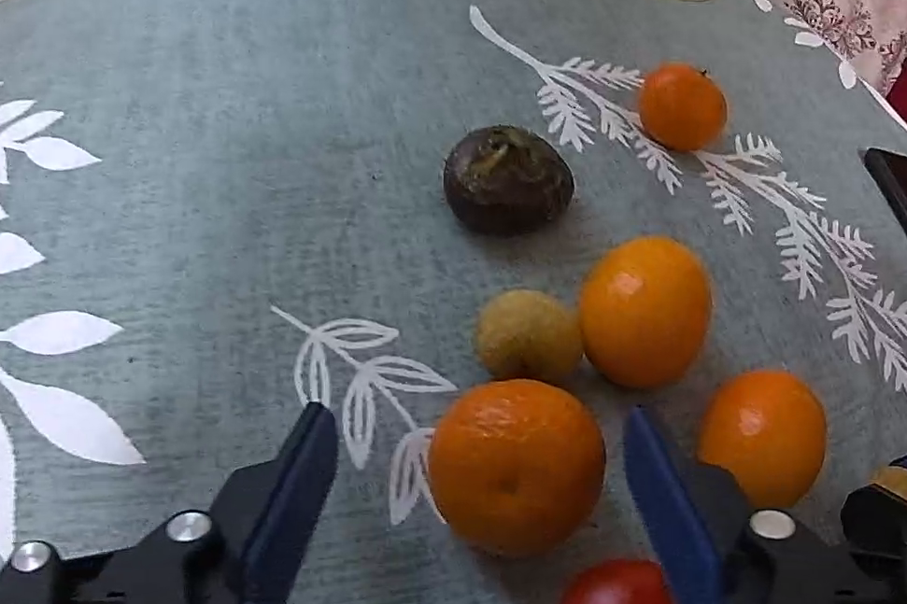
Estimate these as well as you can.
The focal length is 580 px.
### With a depth crop keeping only points farther than some threshold, which of the small tan fruit seen at (529, 336) or the smaller tangerine seen at (682, 105) could be kept while the other is removed?
the smaller tangerine

### If the smaller tangerine seen at (682, 105) and the small tan fruit seen at (529, 336) swapped places, would the smaller tangerine seen at (682, 105) look bigger to the camera afterward?
yes

### Would a block dropped immediately to the image-left of the smaller tangerine seen at (682, 105) crowd the space between the smaller tangerine seen at (682, 105) and the dark wrinkled fruit seen at (505, 179)?
yes

### Rotate this picture by 180°. Which side is the small tan fruit seen at (529, 336) on relative to the smaller tangerine seen at (682, 105), right or left?
right

